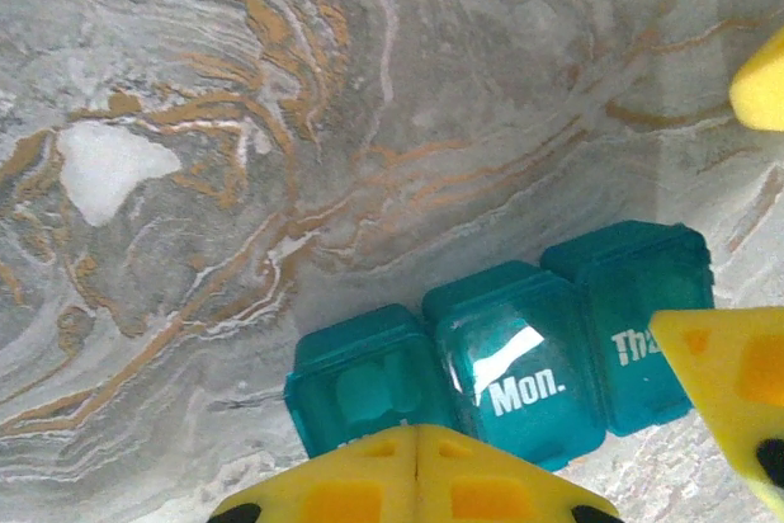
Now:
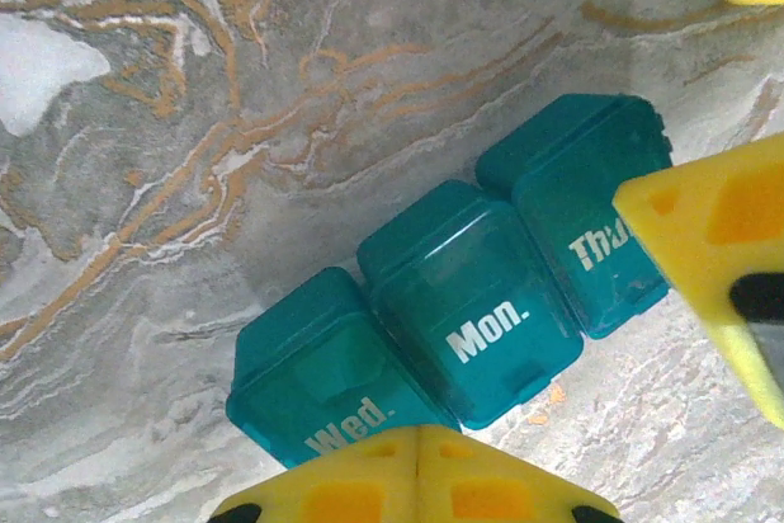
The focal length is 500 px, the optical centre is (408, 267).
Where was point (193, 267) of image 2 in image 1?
[247, 341]
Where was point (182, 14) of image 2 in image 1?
[246, 118]
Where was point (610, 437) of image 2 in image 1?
[627, 494]
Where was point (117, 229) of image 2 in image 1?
[179, 308]
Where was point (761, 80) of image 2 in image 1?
[768, 168]
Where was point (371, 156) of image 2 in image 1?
[412, 241]
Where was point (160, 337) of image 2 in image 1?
[213, 405]
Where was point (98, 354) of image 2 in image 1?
[156, 422]
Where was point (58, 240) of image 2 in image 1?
[126, 319]
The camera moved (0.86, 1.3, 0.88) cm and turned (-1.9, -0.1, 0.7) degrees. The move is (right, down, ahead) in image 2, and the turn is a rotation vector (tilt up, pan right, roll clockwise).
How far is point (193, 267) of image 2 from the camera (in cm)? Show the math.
Match in image 1: (247, 341)
Lens distortion: small
Corrected for the turn = (247, 341) rotated by (1.9, 0.1, -0.7) degrees = (249, 326)
Disparity in y = 326 - 267 = 59 px
Pixels from centre = 326 - 267 = 59 px
Depth = (focal length * move down - pixels from centre * move ahead) / disparity = (500 * 1.3 - 59 * 0.88) / 59 = (650 - 51.92) / 59 = 598.08 / 59 = 10.1 cm
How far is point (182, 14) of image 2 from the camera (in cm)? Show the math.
Match in image 1: (246, 118)
Lens distortion: small
Corrected for the turn = (246, 118) rotated by (1.9, 0.1, -0.7) degrees = (243, 102)
Disparity in y = 102 - 14 = 88 px
Pixels from centre = 102 - 267 = -165 px
Depth = (focal length * move down - pixels from centre * move ahead) / disparity = (500 * 1.3 - (-165) * 0.88) / 88 = (650 - (-145.2)) / 88 = 795.2 / 88 = 9.0 cm
